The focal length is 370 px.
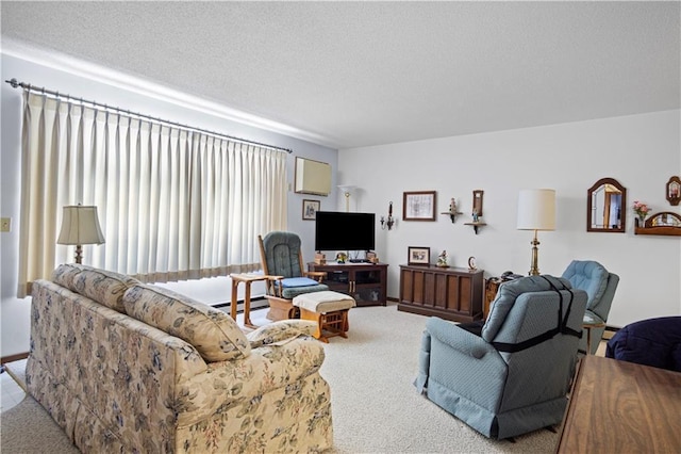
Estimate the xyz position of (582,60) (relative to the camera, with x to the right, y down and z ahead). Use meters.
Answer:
(1.83, -1.26, 2.80)

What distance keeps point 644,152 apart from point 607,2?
9.13ft

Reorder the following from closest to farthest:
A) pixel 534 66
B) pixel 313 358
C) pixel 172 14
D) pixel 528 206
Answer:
1. pixel 313 358
2. pixel 172 14
3. pixel 534 66
4. pixel 528 206

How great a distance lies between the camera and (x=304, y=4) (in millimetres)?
2172

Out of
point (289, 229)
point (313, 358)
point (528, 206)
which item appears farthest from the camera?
point (289, 229)

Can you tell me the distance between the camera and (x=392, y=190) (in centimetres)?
607

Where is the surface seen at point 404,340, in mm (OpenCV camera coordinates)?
(692, 1219, 3988)

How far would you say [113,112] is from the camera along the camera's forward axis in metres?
3.69

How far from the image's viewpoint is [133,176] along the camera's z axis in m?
3.83

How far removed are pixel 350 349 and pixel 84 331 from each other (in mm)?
2364

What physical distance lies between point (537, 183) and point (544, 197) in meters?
0.69

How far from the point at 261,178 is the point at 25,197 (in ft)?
8.64

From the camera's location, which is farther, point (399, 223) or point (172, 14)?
point (399, 223)

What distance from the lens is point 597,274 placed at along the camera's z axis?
3340mm

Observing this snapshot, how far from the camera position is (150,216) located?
395 cm

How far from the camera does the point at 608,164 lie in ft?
14.1

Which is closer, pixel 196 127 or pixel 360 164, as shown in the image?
pixel 196 127

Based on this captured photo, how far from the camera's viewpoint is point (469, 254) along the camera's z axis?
527 cm

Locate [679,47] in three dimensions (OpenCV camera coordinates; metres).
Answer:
(2.35, -1.24, 2.57)

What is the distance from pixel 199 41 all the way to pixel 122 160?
1.74 m

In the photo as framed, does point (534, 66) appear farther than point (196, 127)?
No

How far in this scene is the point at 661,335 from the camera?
142cm

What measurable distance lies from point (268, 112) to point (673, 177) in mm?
4496
